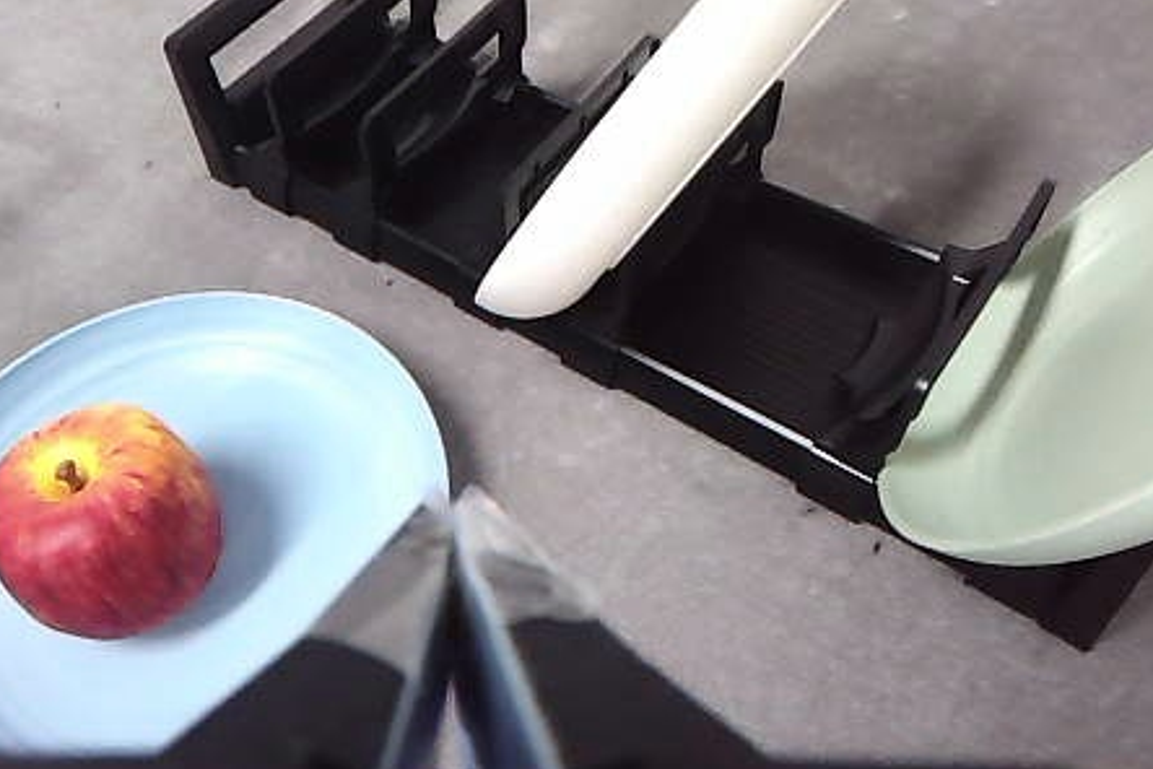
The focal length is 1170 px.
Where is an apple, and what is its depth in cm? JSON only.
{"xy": [97, 507], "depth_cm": 35.9}
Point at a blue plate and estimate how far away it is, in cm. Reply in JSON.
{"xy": [315, 435], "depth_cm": 44.2}
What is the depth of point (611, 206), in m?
0.328
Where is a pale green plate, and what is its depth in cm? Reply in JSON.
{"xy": [1089, 424], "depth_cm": 35.4}
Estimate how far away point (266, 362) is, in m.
0.463
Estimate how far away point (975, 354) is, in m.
0.419
